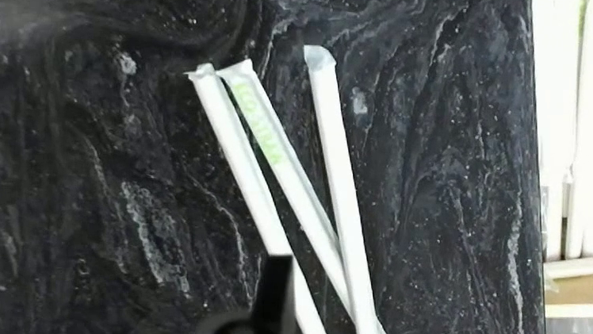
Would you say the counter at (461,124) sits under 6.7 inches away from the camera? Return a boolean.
false
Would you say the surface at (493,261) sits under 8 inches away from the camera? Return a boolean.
false
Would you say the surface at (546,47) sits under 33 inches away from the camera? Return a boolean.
true
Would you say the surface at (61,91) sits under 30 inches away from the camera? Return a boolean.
true
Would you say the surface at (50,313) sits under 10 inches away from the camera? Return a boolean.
false
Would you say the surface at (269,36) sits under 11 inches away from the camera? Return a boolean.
false
